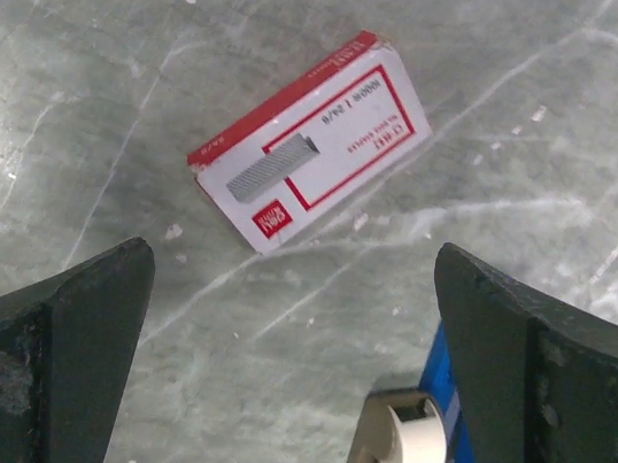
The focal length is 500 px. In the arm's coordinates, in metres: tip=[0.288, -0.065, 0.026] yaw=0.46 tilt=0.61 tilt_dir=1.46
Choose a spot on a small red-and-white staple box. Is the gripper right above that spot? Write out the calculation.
Small red-and-white staple box: at (341, 123)
Spot straight below the gripper: (281, 237)
Gap right in the picture ≈ 0.019 m
Gap up in the picture ≈ 0.035 m
Picture right, in the arm's axes = (cos(yaw), sin(yaw)) = (cos(0.46), sin(0.46)) = (0.896, 0.444)
Picture up, in the arm's axes = (-sin(yaw), cos(yaw)) = (-0.444, 0.896)
Move = gap right · picture right + gap up · picture up = 0.019 · (0.896, 0.444) + 0.035 · (-0.444, 0.896) = (0.001, 0.040) m
Goal = tip + move = (0.288, -0.065) + (0.001, 0.040) = (0.289, -0.025) m
Length of the move = √(0.001² + 0.040²) = 0.040 m
Lined up (within 0.02 m)? 0.040 ≥ 0.02, so no
